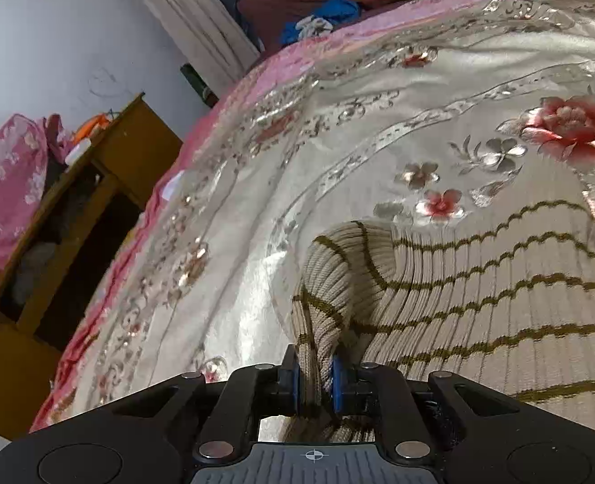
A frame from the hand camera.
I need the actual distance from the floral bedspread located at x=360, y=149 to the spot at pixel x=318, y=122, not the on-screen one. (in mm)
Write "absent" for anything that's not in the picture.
110
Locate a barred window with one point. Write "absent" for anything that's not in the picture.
absent
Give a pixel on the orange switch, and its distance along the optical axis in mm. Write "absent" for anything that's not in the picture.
absent
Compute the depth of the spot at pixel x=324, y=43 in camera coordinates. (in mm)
849
